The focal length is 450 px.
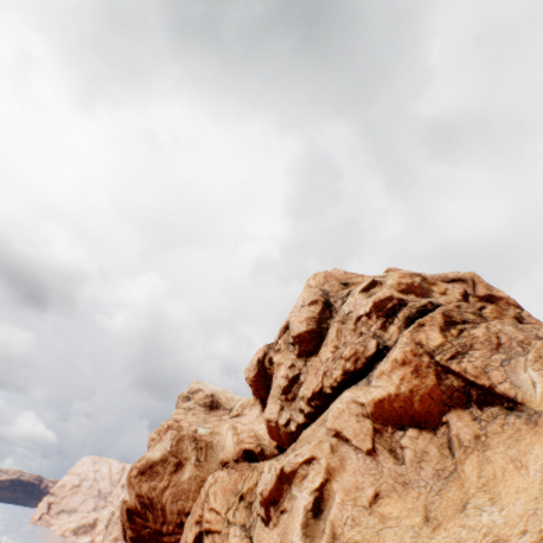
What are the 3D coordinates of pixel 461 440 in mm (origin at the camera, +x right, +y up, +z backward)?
(7874, -7271, -18975)

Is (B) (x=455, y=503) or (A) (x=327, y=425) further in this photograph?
(A) (x=327, y=425)

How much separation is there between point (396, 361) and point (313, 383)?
429cm

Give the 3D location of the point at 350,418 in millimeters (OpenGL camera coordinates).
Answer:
(3363, -6561, -19276)

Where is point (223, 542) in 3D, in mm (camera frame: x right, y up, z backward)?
(-2115, -12100, -18233)

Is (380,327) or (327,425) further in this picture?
(380,327)

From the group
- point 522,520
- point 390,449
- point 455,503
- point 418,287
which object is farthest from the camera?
point 418,287

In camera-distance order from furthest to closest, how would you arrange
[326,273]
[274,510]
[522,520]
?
[326,273]
[274,510]
[522,520]

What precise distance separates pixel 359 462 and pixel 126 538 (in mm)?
28407

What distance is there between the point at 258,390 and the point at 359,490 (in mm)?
14891

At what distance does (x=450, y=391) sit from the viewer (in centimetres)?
2033

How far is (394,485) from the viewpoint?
1716cm

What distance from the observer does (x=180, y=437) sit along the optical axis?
105 ft

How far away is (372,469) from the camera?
696 inches

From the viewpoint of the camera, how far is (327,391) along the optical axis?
22.1 meters

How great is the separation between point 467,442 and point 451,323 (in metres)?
6.51

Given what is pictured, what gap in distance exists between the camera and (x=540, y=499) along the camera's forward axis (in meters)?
15.4

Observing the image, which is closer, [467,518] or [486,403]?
[467,518]

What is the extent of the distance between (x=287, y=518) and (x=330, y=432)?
3972 mm

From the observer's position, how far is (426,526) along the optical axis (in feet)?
50.0

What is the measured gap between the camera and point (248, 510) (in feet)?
65.0

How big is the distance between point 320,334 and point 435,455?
843 centimetres

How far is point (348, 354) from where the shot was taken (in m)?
22.2
